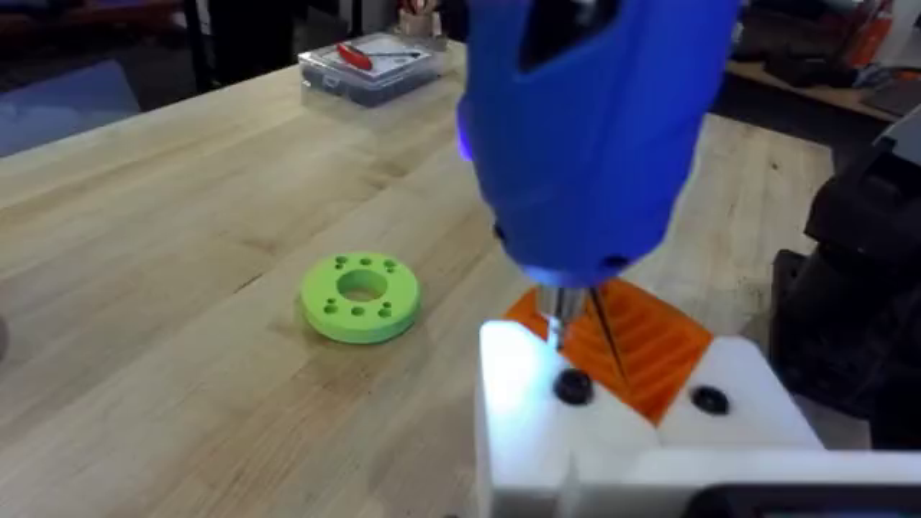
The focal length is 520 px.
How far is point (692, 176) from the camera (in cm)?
67.4
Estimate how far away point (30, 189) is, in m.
0.476
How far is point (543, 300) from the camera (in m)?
0.128
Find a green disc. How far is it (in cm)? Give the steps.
Location: (360, 287)
Opposite edges: (300, 297), (419, 297)
Size in pixels = 419 − 300 = 119 px
Physical size ≈ 8.7 cm
Depth = focal length × physical size / size in pixels = 520 × 8.7 / 119 = 38.0 cm
